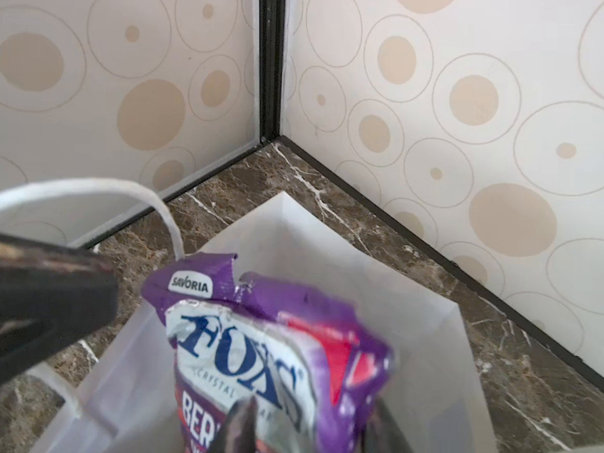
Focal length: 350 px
Prompt: what depth is the purple packet at
Response: 9.0 cm

Prompt: In the tool frame, what's the up-or-down component of the offset to the purple packet from the tool axis?
Response: up: 2.1 cm

Prompt: Operator question: is the purple packet to the gripper's left in this view?
Response: yep

